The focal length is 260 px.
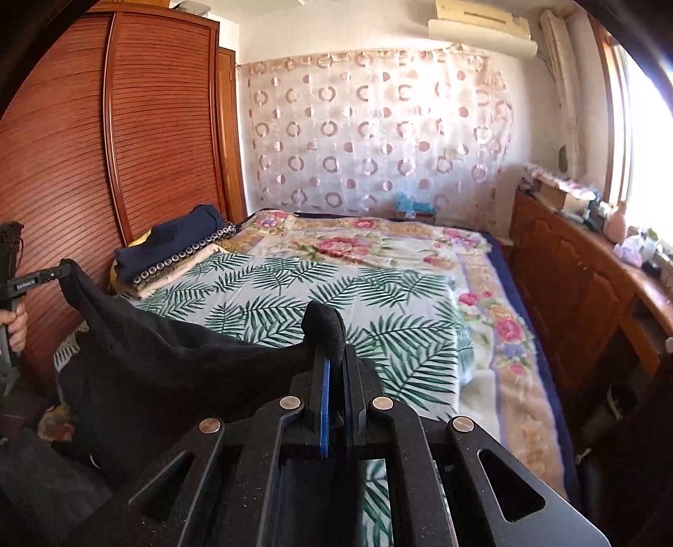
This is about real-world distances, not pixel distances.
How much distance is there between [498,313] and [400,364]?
658 mm

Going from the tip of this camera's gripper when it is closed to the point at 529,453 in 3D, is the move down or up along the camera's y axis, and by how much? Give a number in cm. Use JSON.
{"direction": "down", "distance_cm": 30.6}

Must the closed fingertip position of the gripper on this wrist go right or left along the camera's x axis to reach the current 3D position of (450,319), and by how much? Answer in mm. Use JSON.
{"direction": "right", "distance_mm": 165}

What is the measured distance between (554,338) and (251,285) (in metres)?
1.437

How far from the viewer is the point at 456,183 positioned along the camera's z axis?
5.753ft

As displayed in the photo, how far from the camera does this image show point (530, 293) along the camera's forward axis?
135.0 centimetres

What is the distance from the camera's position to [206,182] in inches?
49.44

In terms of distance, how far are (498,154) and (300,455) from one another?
2.189m

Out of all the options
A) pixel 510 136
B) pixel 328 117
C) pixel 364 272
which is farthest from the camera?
pixel 328 117

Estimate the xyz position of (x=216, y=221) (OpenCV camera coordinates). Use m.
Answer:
(-0.282, -0.156, 0.565)

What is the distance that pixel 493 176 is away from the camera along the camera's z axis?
5.282 feet

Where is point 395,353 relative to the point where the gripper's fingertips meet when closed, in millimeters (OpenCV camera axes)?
(72, 43, 173)

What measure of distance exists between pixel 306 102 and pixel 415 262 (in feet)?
5.595

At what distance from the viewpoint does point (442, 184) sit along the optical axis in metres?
1.807

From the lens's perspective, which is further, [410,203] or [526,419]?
[410,203]

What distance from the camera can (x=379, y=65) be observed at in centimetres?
144.9

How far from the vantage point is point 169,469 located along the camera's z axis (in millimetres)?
43

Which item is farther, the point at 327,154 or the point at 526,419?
the point at 327,154

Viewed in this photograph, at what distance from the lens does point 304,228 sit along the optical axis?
57.33 inches

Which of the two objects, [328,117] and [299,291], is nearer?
[299,291]

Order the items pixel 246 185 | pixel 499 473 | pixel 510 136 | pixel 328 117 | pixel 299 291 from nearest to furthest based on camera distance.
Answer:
pixel 499 473, pixel 299 291, pixel 510 136, pixel 328 117, pixel 246 185

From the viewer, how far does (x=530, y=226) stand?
1.397 m

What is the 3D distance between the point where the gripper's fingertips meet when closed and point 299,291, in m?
0.279

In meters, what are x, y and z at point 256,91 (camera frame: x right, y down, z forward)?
(-0.709, -1.776, 1.788)

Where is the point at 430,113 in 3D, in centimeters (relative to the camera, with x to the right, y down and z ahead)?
(71.8, -130.9, 155.4)

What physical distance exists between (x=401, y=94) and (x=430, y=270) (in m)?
1.508

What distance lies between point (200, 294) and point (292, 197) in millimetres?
2055
